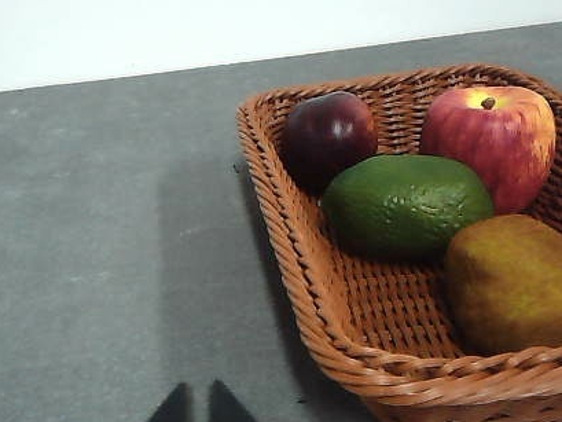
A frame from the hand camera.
true length of the green fruit (m) = 0.086
the green fruit est. width (m) = 0.056
Distance (the green fruit @ (406, 205), the wicker basket @ (397, 333)) (m) = 0.063
